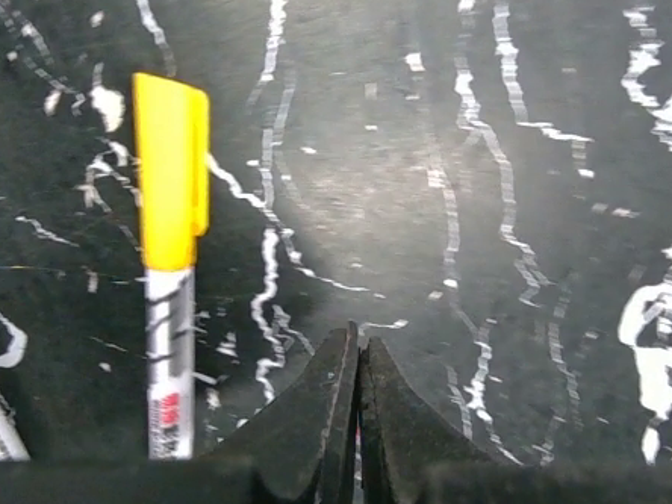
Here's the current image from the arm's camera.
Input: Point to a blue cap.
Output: No blue cap in view, so I can't say.
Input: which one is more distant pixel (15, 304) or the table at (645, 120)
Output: the table at (645, 120)
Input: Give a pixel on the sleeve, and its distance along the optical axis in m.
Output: I can't find the sleeve in this picture.
